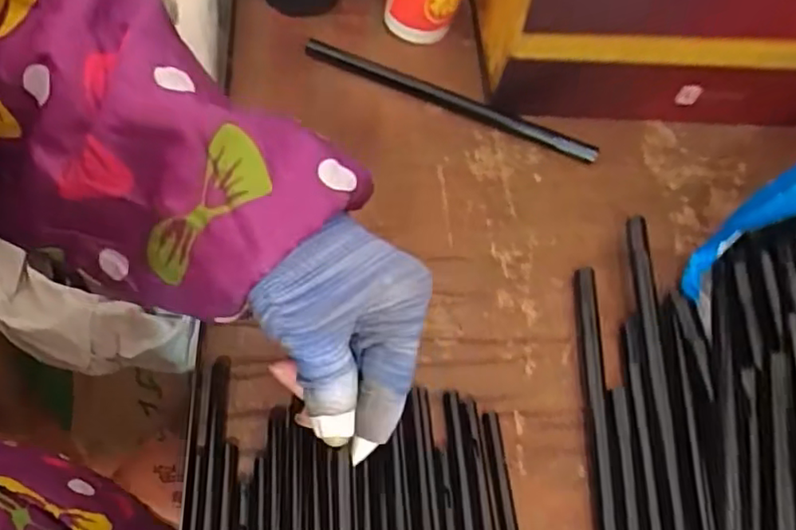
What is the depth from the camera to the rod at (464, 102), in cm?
45.5
